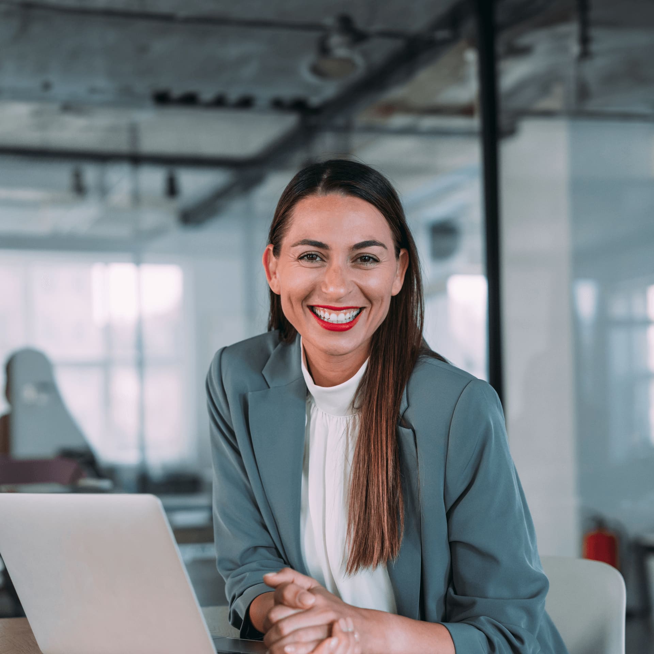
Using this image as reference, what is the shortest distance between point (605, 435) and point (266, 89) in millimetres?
2569

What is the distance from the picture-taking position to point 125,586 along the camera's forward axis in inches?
35.5

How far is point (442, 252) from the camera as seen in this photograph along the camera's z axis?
4.18 metres

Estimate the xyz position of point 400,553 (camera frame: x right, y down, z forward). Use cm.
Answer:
(11, 35, 126)

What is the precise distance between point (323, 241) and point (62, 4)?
10.5ft

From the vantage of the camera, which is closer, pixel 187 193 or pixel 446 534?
pixel 446 534

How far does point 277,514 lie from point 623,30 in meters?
2.72

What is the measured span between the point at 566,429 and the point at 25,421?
8.40ft

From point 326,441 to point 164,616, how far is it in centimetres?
54

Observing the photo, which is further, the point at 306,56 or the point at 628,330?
the point at 306,56

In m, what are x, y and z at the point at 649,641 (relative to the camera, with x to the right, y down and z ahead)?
(1.20, 1.17, 3.05)

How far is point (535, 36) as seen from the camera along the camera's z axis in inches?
147

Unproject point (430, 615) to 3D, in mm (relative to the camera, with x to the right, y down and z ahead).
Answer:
(159, 442, 1253)

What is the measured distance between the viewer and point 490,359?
4.02 m

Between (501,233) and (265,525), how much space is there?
291 centimetres

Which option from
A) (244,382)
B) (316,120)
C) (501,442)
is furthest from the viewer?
(316,120)

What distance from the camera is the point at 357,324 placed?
1.33 meters

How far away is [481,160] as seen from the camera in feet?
13.3

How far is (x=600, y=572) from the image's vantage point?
1.33 metres

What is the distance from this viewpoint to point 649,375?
3.10 m

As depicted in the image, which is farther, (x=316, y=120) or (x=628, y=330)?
(x=316, y=120)

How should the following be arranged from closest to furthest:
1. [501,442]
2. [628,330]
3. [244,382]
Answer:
1. [501,442]
2. [244,382]
3. [628,330]

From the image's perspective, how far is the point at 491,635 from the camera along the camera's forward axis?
1131 millimetres
